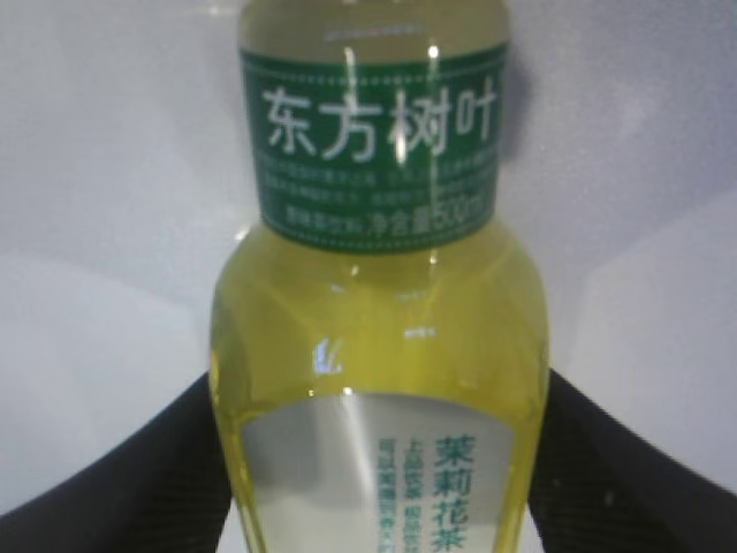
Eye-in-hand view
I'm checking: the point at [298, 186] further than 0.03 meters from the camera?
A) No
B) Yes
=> B
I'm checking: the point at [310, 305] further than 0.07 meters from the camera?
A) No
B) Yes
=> B
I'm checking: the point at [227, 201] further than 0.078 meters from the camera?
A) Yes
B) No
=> A
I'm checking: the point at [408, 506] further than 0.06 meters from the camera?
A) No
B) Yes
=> B
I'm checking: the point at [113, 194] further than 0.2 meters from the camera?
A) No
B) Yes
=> A
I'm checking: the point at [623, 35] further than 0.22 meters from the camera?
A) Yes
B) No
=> B
